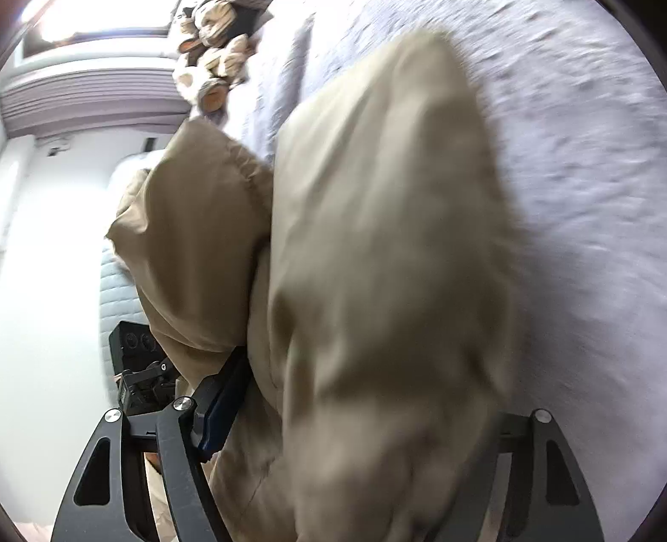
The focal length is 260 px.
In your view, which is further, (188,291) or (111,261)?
(111,261)

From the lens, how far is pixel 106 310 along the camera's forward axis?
883 mm

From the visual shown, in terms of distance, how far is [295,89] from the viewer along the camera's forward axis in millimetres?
231

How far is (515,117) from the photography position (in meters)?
0.075

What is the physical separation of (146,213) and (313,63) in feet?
0.732

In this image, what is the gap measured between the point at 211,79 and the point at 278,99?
44.0 cm

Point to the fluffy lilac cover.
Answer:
(589, 206)

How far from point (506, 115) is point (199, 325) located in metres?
0.160

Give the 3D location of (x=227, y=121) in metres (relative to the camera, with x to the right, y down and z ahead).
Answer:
(-0.237, -0.347, 0.495)

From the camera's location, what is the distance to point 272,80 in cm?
29.5

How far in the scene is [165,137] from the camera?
1.570 metres

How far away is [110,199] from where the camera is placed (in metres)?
1.039

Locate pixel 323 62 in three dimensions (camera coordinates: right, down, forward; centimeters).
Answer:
(-0.7, -19.4, 18.7)

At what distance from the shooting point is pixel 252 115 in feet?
1.166

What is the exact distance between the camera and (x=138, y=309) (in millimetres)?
948

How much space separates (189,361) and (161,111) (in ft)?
6.995

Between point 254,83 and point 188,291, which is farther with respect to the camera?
point 254,83
